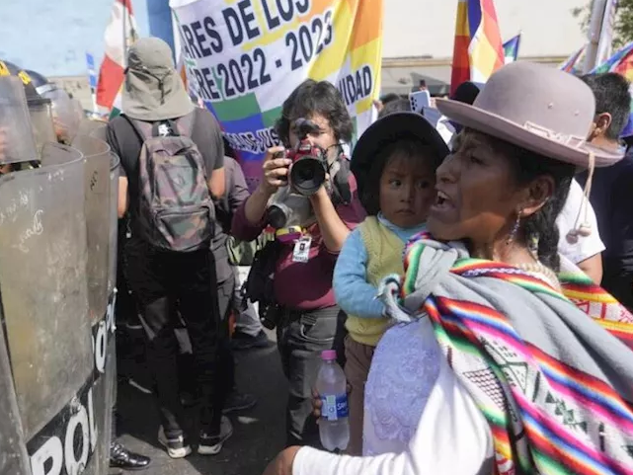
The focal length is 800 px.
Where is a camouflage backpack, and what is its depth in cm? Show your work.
Location: (172, 187)
Edge pixels: (162, 120), (181, 251)
Span in the image = sqrt((181 - 162)^2 + (251 - 120)^2) = 132 px
Physical span: about 46.0 cm
Distance from the camera = focal length * physical span / span in the image = 800 * 46.0 / 132 = 278.8 cm
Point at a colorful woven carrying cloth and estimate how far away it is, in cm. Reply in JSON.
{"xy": [583, 406], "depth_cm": 108.9}
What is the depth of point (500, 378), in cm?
111.1
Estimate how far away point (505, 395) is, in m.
1.118
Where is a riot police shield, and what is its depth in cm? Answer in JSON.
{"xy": [59, 384], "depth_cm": 130.2}
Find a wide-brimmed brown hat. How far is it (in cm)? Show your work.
Location: (535, 114)
Edge pixels: (438, 101), (621, 152)
Span in the image = sqrt((621 - 438)^2 + (152 - 101)^2) = 190 px
Physical span: about 30.0 cm
Distance from the camera = focal length * physical span / span in the image = 800 * 30.0 / 190 = 126.3 cm
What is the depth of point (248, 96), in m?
3.742
